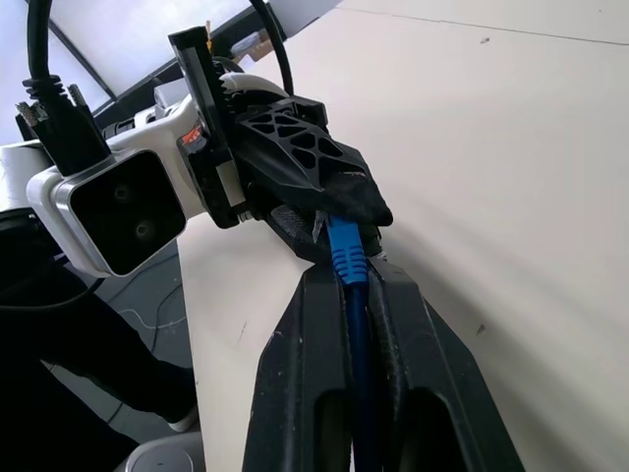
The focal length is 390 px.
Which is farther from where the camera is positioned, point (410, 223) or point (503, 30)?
point (503, 30)

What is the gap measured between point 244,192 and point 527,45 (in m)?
0.294

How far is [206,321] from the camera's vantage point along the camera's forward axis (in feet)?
0.950

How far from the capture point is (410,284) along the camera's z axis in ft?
0.249

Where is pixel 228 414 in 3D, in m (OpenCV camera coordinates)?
(-0.049, 0.106, 0.230)

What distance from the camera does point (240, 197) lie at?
6.30 inches

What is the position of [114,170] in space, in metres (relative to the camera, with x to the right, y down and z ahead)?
(-0.074, -0.025, 0.145)

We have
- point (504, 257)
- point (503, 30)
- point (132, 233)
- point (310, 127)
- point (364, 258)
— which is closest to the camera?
point (364, 258)

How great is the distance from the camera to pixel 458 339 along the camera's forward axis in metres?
0.066

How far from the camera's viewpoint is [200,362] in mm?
266

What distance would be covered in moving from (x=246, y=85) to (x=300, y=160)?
7.1cm

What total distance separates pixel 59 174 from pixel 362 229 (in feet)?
0.387

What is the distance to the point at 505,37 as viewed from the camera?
0.340 m

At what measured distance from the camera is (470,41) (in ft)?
1.203

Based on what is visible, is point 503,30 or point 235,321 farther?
point 503,30

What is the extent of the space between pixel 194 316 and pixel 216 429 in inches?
3.78

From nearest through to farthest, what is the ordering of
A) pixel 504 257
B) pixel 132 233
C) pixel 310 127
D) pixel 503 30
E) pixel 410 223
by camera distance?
pixel 310 127 → pixel 132 233 → pixel 504 257 → pixel 410 223 → pixel 503 30

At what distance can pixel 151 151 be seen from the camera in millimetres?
155

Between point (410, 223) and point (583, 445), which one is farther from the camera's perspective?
point (410, 223)

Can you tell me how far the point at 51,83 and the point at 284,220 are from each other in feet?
0.316

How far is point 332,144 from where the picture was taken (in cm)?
11.5

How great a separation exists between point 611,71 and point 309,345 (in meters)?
0.302

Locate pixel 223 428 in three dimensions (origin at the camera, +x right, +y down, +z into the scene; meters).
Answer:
(-0.051, 0.112, 0.225)
